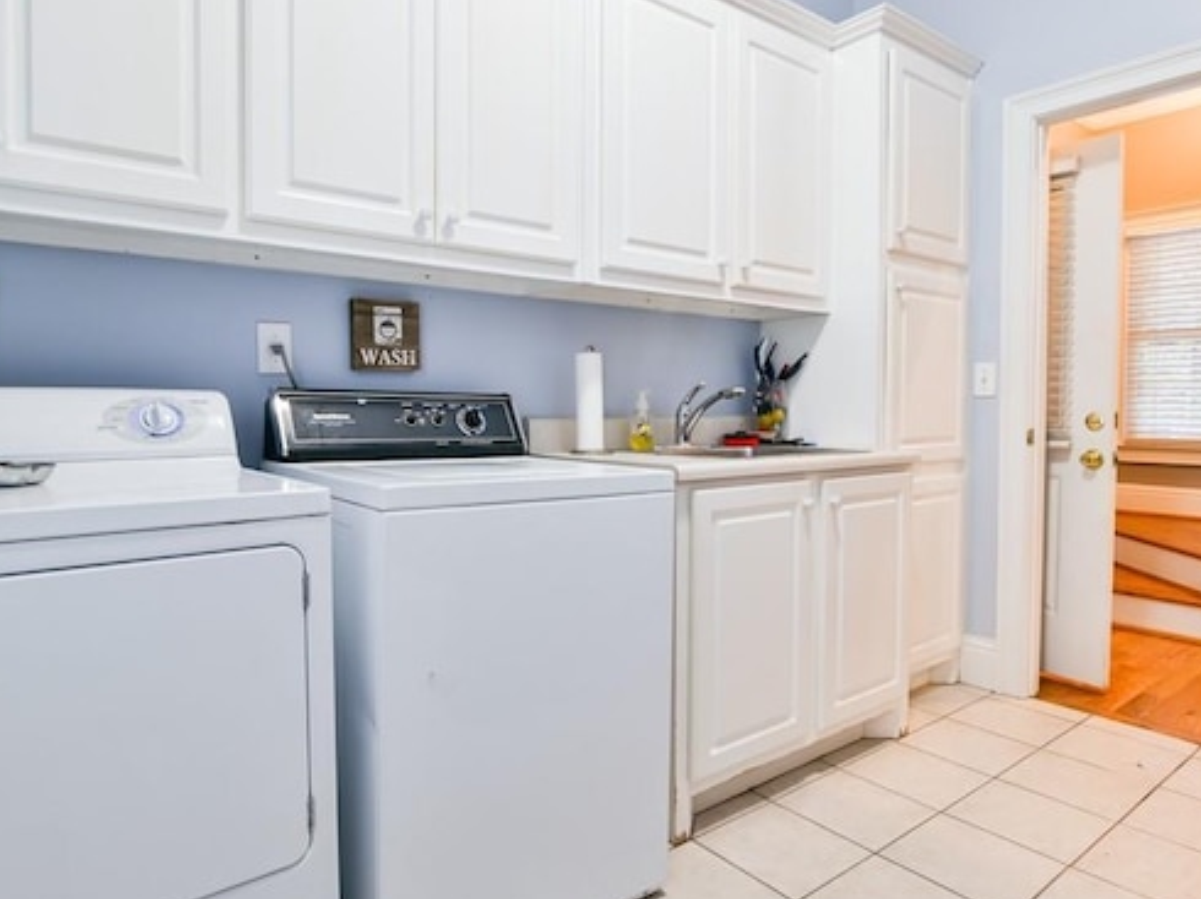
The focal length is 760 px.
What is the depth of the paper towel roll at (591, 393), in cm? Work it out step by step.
Edge pixels: (589, 346), (589, 453)
True span ≈ 30.8 cm
Apparent span = 453 - 346 = 107 px
Distance = focal length * true span / apparent span = 760 * 30.8 / 107 = 218.8 cm
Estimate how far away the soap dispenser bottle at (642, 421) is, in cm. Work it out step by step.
Edge pixels: (639, 392), (646, 452)
True span ≈ 18.9 cm
Apparent span = sqrt((646 - 639)^2 + (452 - 392)^2) = 60 px
Distance = focal length * true span / apparent span = 760 * 18.9 / 60 = 239.4 cm
